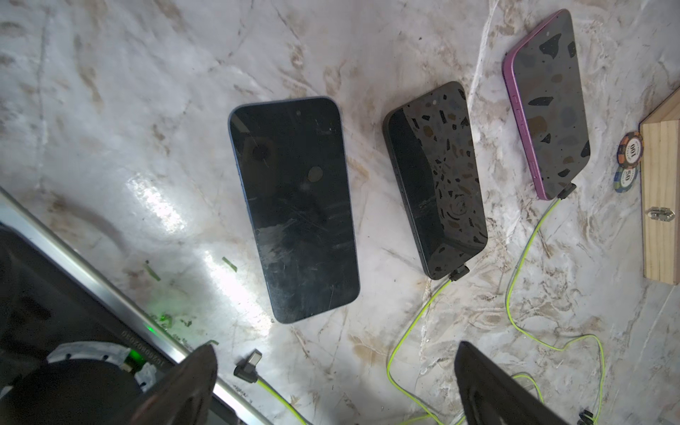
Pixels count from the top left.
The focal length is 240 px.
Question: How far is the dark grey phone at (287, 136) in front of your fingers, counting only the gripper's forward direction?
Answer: Roughly 95 millimeters.

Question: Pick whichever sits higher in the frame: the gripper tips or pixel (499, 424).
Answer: The gripper tips.

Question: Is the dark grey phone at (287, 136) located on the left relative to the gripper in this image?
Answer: Yes.

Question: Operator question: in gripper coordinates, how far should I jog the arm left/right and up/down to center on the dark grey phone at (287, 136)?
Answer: Left 31 millimeters, then up 65 millimeters.

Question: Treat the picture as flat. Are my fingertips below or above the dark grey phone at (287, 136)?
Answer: Below.

